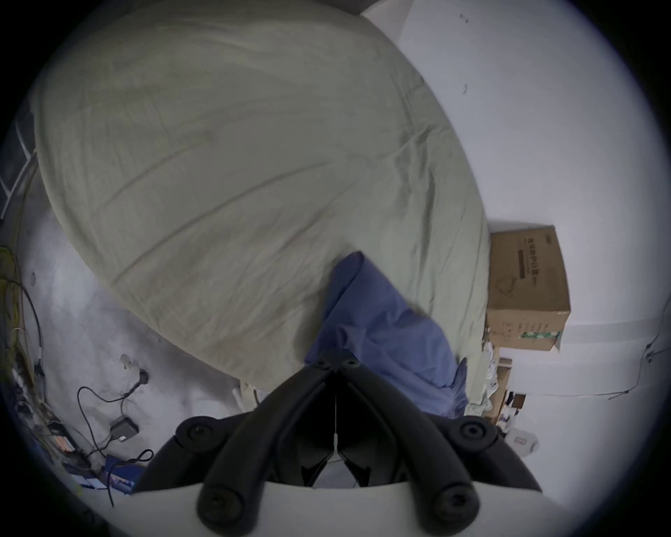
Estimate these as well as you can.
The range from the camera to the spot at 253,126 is 0.133m.
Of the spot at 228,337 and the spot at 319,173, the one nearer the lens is the spot at 228,337.
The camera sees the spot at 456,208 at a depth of 0.468m.
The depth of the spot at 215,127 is 0.113m.
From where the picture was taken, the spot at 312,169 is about 0.171m away.
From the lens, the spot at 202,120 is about 0.105m away.
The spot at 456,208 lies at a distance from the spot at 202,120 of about 0.571m.
